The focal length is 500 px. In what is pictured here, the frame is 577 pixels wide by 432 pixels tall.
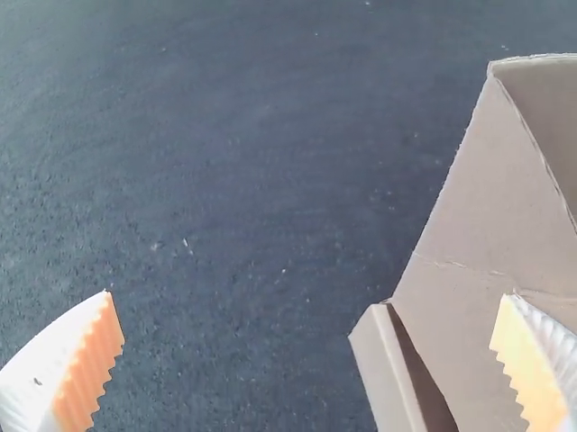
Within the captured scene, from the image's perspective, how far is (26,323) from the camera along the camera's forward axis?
0.874ft

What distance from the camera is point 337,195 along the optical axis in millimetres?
310

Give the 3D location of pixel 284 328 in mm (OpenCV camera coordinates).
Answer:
(-15, 58, 277)

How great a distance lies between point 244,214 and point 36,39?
28.0 centimetres

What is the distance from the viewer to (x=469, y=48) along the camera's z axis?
14.52 inches

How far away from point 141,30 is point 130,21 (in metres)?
0.019

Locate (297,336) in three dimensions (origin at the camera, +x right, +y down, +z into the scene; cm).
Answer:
(-0.8, 6.3, 27.6)

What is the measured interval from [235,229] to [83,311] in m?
0.185

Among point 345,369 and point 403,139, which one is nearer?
point 345,369

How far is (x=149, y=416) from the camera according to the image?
0.252 m

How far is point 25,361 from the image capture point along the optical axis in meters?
0.093

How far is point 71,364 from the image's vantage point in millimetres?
96

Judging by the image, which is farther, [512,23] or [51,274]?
[512,23]

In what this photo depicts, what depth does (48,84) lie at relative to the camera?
13.41 inches

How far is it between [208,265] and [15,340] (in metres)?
0.145

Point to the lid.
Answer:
(487, 261)

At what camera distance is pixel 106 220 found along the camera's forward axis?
29.7 centimetres

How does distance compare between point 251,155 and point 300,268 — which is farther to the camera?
point 251,155
